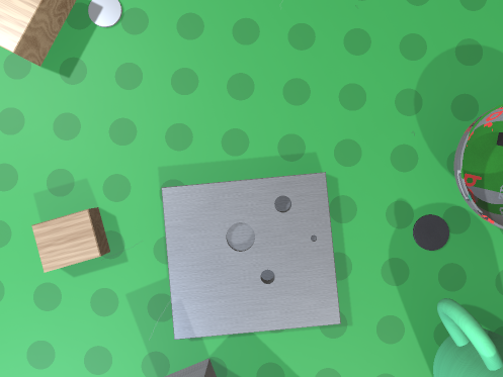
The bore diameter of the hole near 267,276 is 1.0 centimeters.
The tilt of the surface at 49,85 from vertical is 90°.
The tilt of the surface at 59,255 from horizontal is 0°.
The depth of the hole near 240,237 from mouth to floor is 0.4 centimeters.
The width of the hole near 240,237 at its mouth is 2.0 centimeters.
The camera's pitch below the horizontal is 89°.
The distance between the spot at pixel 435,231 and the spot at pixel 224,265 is 14.9 centimeters.
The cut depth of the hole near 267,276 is 1.1 centimeters.
